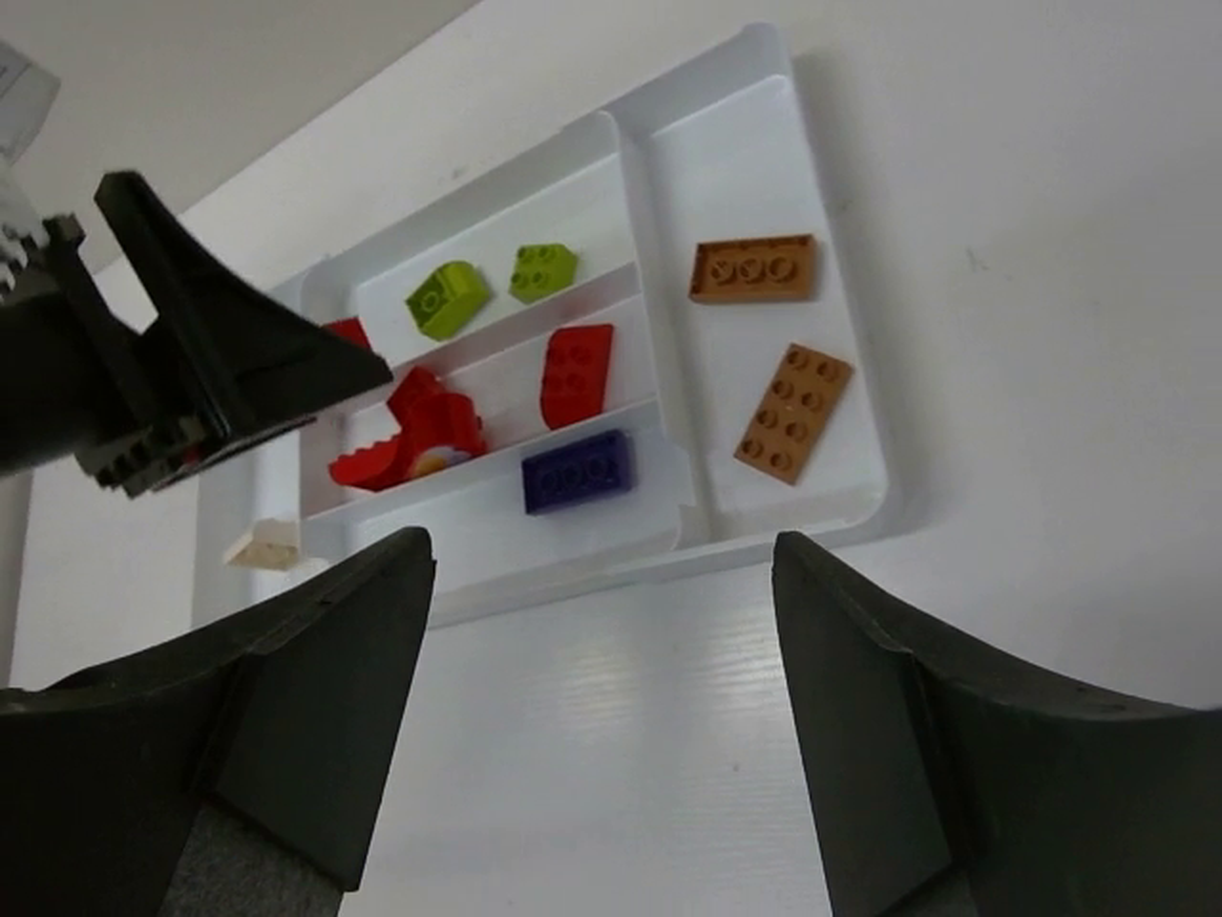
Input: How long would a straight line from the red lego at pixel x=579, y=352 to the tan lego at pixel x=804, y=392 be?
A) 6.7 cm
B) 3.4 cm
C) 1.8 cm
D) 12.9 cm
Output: D)
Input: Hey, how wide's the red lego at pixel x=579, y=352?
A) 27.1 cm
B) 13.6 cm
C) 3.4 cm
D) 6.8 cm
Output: C)
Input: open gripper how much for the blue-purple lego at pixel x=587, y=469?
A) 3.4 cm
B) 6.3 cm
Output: A)
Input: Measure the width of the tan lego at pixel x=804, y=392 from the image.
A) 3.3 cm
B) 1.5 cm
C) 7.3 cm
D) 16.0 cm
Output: A)
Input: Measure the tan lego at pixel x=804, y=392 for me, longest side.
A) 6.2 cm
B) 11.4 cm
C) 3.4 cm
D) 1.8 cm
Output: A)
